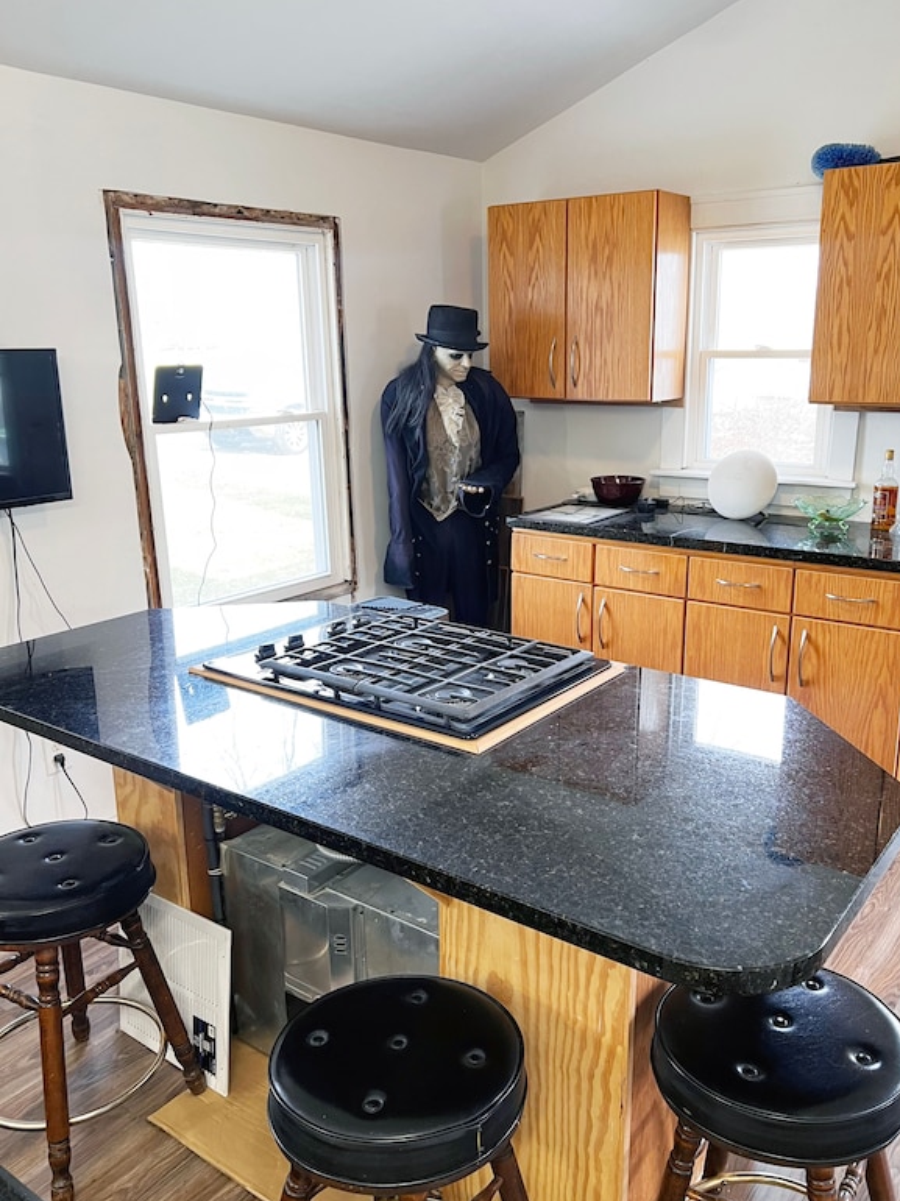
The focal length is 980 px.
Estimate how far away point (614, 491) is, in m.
3.986
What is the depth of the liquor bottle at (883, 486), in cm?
339.6
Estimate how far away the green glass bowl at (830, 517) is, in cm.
336.3
